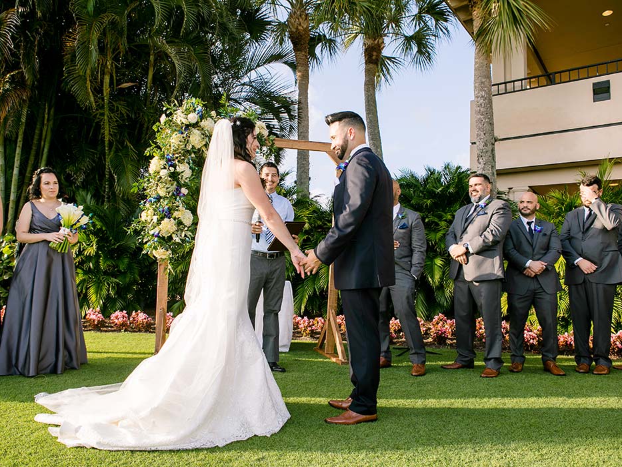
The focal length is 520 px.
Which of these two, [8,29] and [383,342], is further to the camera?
[8,29]

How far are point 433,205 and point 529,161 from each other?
591 cm

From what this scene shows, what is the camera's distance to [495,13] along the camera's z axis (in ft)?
31.4

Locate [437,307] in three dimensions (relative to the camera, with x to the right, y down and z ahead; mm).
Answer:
(2080, 1220, 8611)

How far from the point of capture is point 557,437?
355cm

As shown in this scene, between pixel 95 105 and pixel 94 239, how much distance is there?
18.3 ft

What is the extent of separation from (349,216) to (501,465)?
72.3 inches

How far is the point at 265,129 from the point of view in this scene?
249 inches

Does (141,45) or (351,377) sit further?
(141,45)

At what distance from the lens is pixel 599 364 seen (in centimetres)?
597

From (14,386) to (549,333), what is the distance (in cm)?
559

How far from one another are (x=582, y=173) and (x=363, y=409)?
24.3 ft

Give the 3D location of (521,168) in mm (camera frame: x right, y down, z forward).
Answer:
(5539, -1715, 13851)

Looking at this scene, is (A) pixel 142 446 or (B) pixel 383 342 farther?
(B) pixel 383 342

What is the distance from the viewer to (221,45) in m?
14.1

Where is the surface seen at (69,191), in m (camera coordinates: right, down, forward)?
(-5.85, -1.03, 12.63)

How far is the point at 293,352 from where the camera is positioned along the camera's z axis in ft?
23.6

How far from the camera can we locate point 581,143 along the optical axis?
42.5 ft

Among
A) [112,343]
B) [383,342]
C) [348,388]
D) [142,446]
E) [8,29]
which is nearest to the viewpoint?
[142,446]

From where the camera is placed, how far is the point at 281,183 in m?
11.6

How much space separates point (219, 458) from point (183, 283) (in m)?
6.51

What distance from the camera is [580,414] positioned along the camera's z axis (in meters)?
4.10

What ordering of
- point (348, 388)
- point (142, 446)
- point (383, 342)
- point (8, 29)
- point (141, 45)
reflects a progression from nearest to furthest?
point (142, 446), point (348, 388), point (383, 342), point (8, 29), point (141, 45)
